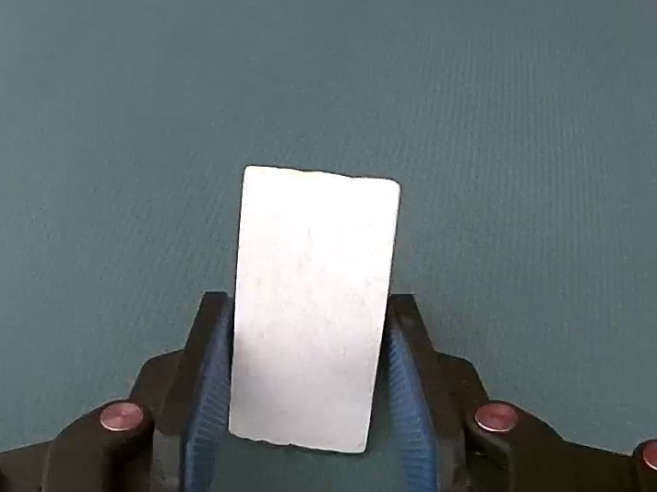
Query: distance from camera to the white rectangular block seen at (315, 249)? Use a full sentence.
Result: Looking through the camera, the white rectangular block seen at (315, 249) is about 10.8cm away.
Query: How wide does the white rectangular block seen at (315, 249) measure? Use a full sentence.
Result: A grasp on the white rectangular block seen at (315, 249) requires a jaw opening of about 2.9cm.
